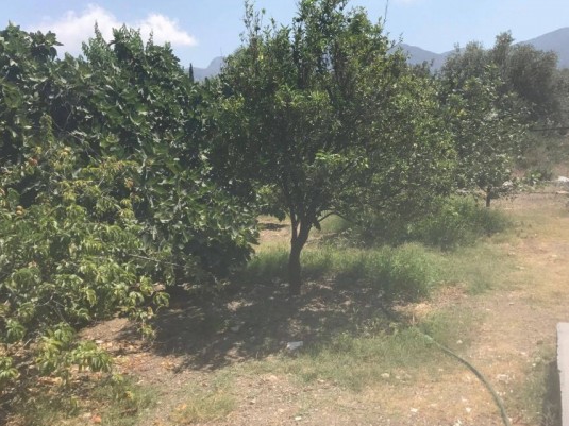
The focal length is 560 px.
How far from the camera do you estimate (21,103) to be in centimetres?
534

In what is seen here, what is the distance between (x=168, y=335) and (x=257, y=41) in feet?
9.78

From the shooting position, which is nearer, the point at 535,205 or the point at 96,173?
the point at 96,173

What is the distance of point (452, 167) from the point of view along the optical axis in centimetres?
607

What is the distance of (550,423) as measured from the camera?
3405 millimetres

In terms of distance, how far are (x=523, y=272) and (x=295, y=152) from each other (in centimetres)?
351

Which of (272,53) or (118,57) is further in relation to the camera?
(118,57)

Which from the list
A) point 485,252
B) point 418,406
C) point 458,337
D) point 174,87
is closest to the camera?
point 418,406

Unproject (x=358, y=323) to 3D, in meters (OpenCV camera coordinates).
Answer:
(0.72, 1.07, 5.38)

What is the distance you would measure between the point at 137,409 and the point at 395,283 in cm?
333

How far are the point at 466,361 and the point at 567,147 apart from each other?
59.5 feet

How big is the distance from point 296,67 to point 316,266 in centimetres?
276

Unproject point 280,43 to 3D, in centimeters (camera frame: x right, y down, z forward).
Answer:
(-4, -162, 535)

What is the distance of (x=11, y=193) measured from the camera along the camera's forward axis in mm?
3827

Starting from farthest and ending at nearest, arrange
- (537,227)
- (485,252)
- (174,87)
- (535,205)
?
(535,205)
(537,227)
(485,252)
(174,87)

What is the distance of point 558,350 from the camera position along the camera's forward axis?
3.93m

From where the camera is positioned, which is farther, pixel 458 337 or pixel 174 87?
pixel 174 87

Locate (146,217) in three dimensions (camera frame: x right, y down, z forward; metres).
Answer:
(-1.25, 0.04, 5.10)

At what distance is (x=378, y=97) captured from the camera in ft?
17.4

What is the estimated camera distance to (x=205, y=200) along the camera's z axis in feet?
17.3

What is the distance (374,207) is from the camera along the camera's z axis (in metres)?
5.77

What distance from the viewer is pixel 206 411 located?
12.7 feet

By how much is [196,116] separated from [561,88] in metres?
22.0
